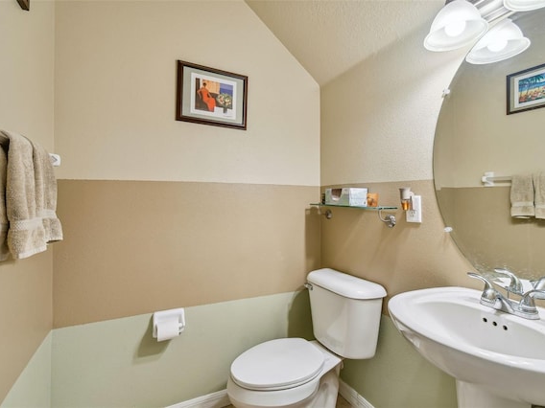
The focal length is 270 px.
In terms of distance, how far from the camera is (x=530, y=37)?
3.13ft

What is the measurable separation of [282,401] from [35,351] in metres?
1.06

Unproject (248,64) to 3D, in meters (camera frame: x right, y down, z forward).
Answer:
(-0.16, -0.91, 1.72)

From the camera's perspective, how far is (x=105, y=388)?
1374 mm

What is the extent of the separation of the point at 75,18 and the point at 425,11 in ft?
5.55

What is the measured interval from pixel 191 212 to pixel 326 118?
114 cm

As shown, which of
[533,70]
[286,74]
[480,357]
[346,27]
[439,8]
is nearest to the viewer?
[480,357]

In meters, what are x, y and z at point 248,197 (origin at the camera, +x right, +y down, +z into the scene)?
(-0.15, -0.04, 1.72)

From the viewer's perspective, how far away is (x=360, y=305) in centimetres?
138

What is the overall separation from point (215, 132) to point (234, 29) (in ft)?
2.26

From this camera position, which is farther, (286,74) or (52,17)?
(286,74)

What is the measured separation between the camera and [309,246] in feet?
6.30

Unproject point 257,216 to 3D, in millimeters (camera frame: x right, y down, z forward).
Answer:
(-97, 85, 1744)

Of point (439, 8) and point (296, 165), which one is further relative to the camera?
point (296, 165)

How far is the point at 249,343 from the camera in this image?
5.61ft

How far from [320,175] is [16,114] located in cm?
162

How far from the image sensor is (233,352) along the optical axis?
166 cm

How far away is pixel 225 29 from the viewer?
1660mm

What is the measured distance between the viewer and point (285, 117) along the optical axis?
1.84 metres

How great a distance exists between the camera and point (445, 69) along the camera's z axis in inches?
46.7

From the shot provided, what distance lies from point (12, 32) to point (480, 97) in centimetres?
174

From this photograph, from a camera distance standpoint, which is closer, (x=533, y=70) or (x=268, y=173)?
(x=533, y=70)

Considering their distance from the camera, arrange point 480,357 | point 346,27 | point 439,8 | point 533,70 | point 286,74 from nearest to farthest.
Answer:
point 480,357 → point 533,70 → point 439,8 → point 346,27 → point 286,74
